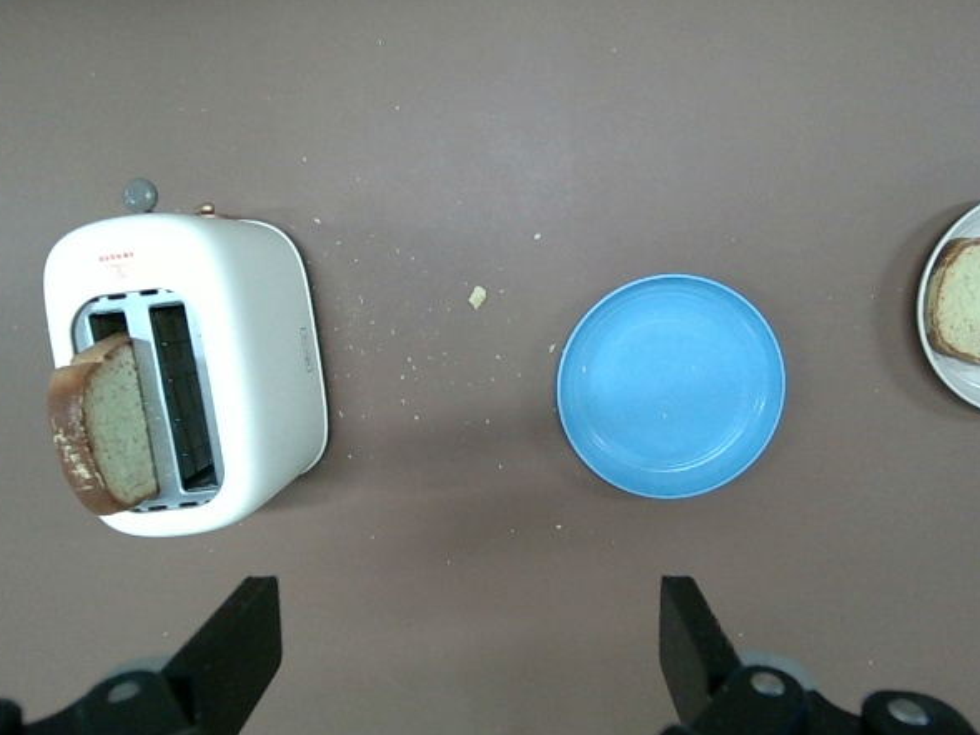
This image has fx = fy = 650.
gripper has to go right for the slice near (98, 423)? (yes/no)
no

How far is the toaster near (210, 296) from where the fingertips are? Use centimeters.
33.3 cm

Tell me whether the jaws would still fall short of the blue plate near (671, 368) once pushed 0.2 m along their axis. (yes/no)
yes

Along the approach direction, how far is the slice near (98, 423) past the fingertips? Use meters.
0.222 m

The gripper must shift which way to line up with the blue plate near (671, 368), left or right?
right

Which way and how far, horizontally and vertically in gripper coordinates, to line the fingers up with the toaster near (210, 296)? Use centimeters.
18.9 cm to the left, 7.2 cm up

